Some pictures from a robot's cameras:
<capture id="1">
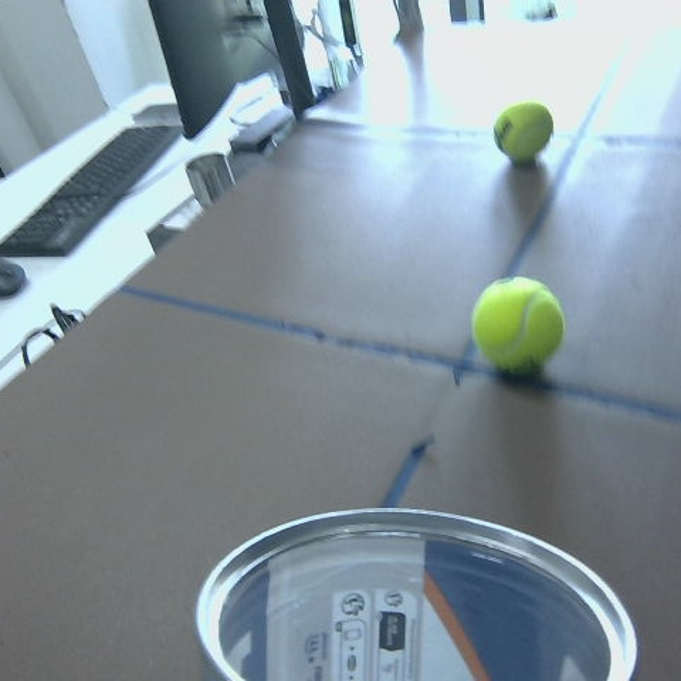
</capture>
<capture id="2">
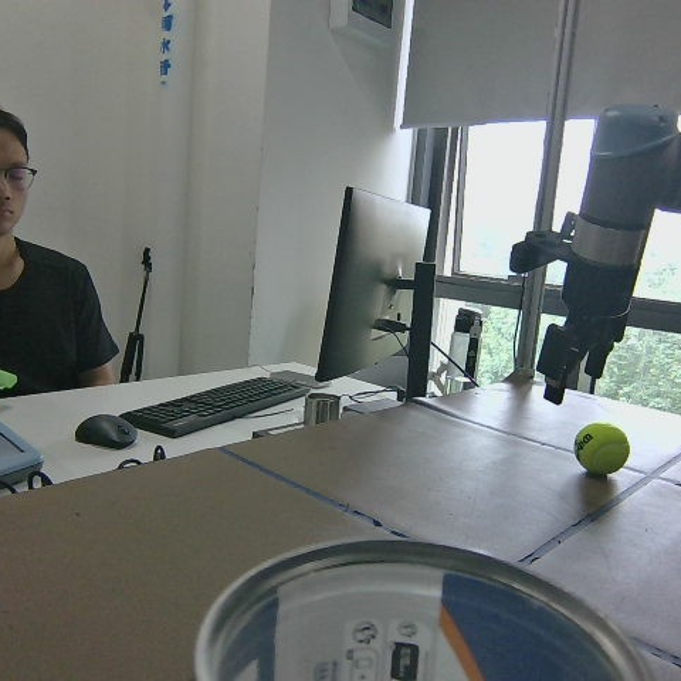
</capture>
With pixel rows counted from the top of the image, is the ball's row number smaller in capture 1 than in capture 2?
yes
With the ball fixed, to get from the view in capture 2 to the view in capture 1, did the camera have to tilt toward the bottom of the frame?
yes
